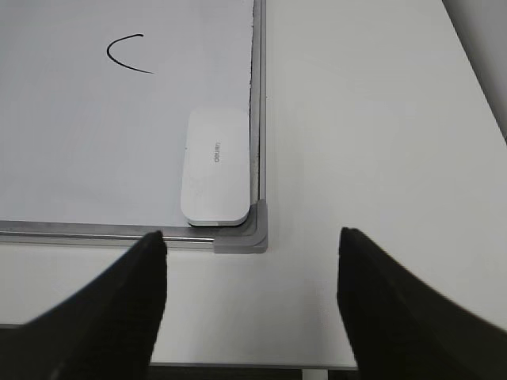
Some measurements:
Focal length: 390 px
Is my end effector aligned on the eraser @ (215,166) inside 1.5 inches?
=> No.
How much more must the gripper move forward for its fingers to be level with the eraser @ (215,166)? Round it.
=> The eraser @ (215,166) is 26 centimeters ahead.
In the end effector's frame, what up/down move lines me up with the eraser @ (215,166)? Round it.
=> It's 8 centimeters down in the gripper's frame.
